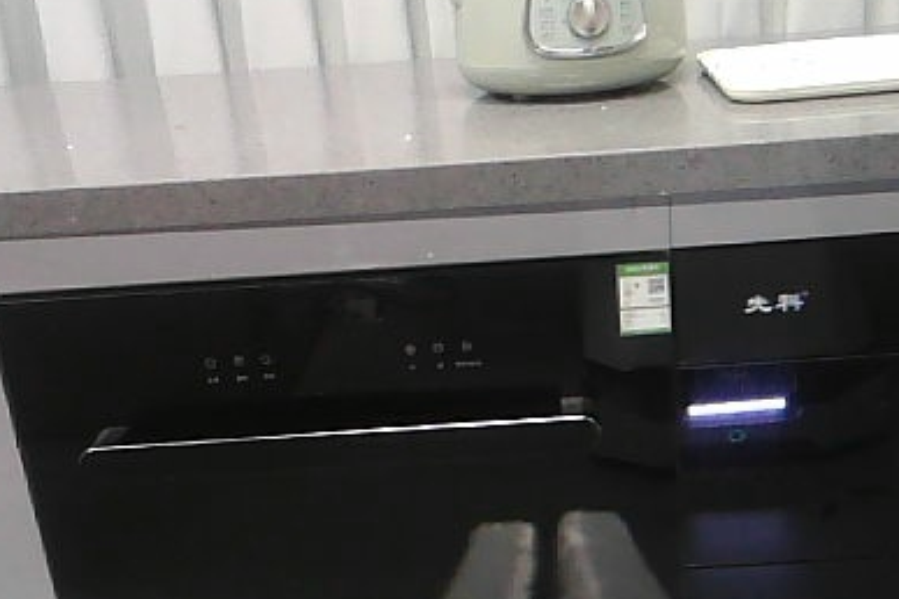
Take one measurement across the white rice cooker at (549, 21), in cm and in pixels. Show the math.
Real size ≈ 23.1 cm
Opposite edges: (456, 27), (683, 14)
Apparent size = √((683 - 456)² + (27 - 14)²) = 227 px
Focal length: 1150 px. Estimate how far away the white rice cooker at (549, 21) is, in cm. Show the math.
Distance = focal length · real size / apparent size = 1150 · 23.1 / 227 = 117.0 cm
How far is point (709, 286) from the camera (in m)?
0.981
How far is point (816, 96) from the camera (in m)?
1.070
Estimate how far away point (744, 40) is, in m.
1.473
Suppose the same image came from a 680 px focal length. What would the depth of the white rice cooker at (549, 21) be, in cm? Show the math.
Distance = focal length · real size / apparent size = 680 · 23.1 / 227 = 69.2 cm
